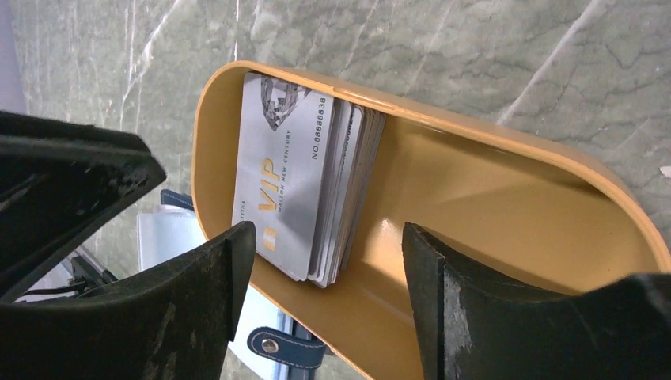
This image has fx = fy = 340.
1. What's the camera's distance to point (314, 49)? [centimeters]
From the lens, point (314, 49) is about 17.5 cm away.
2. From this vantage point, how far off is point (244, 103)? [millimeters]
Point (244, 103) appears at a camera distance of 156 mm.
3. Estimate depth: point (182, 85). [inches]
Looking through the camera, point (182, 85) is about 9.9 in away.
